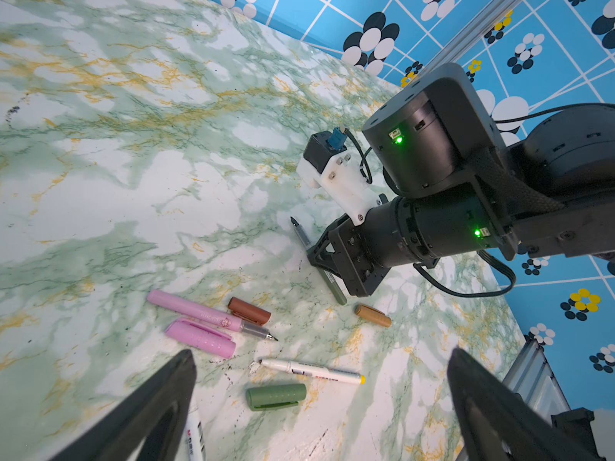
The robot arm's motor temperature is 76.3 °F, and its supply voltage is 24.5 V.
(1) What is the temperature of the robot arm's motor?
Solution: The robot arm's motor temperature is 76.3 °F.
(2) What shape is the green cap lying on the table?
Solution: The green cap is roughly a short cylinder.
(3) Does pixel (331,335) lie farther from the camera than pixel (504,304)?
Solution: no
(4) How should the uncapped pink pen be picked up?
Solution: Grip the barrel, avoiding the nib.
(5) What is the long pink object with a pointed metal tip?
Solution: It is a pink pen without its cap on.
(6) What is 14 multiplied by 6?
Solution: 14 multiplied by 6 is 84.
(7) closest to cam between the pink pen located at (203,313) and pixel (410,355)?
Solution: the pink pen located at (203,313)
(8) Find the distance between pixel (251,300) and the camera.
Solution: 0.273 metres
